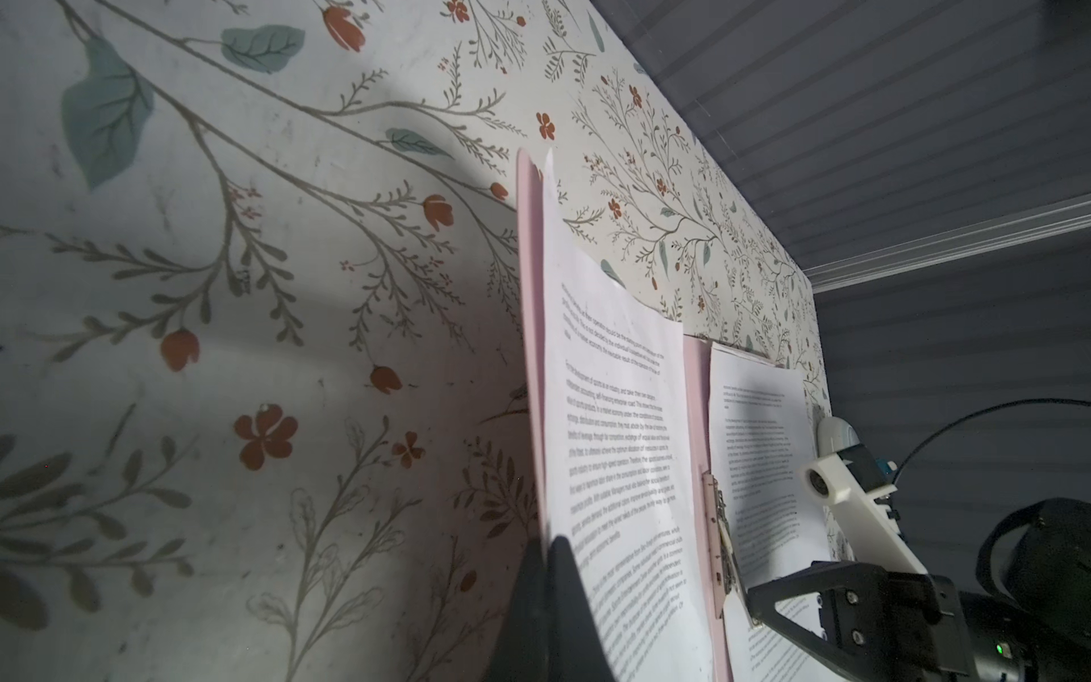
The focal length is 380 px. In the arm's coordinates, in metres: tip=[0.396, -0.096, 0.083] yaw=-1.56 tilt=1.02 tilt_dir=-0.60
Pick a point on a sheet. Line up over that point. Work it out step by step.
Sheet: at (623, 365)
Where the gripper would land: (415, 534)
Gap right in the image ≈ 0.101 m
Gap up in the image ≈ 0.072 m
Image right, in the arm's axes = (cos(yaw), sin(yaw)) = (cos(-1.56), sin(-1.56)) = (0.011, -1.000)
Image up, in the arm's axes = (-sin(yaw), cos(yaw)) = (1.000, 0.011)
Move = gap right × image right + gap up × image up = 0.101 × (0.011, -1.000) + 0.072 × (1.000, 0.011) = (0.073, -0.100) m
Target = tip + move = (0.396, -0.096) + (0.073, -0.100) = (0.469, -0.196) m
Length of the move = √(0.073² + (-0.100)²) = 0.124 m
Lined up before the move (within 0.02 m)? 0.124 ≥ 0.02, so no
